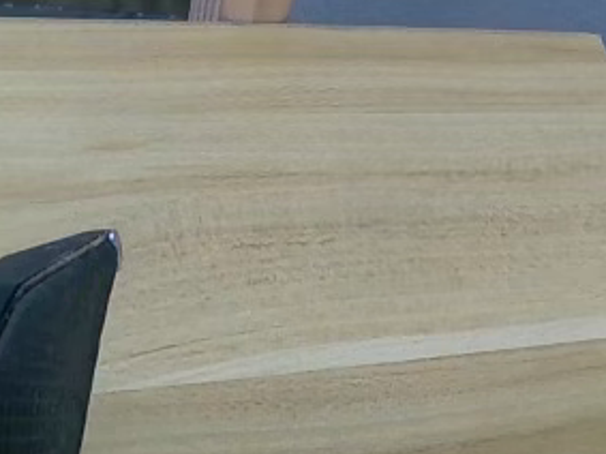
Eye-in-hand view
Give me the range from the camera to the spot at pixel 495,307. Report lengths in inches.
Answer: 6.7 inches.
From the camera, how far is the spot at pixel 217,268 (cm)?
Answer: I'd estimate 16.8 centimetres.
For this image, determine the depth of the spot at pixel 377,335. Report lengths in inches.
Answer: Close to 6.5 inches.
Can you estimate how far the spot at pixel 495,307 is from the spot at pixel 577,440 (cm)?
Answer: approx 3.0 centimetres
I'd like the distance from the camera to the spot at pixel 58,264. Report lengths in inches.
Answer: Its depth is about 3.5 inches.
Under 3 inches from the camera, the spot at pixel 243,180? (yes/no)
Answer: No
